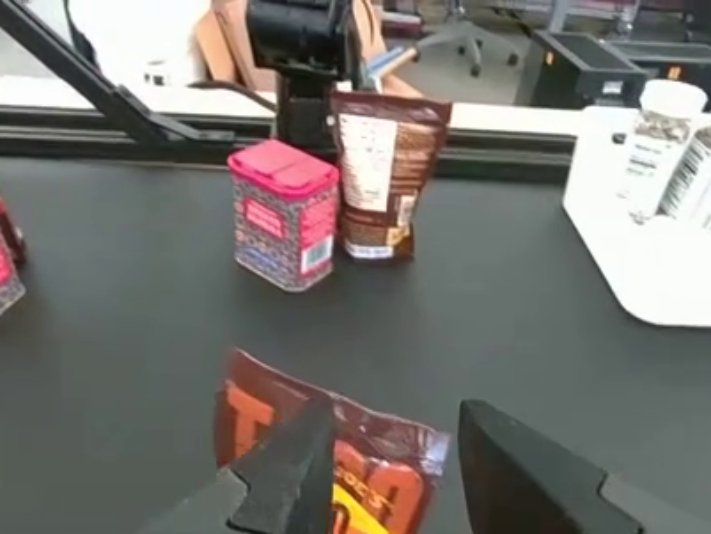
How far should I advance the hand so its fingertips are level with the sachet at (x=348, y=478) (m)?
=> Still 0.06 m.
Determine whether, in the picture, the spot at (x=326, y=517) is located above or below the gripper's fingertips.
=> In the picture, the spot at (x=326, y=517) is below the gripper's fingertips.
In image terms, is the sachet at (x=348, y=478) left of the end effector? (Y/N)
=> Y
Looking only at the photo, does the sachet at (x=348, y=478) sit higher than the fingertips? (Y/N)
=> N.
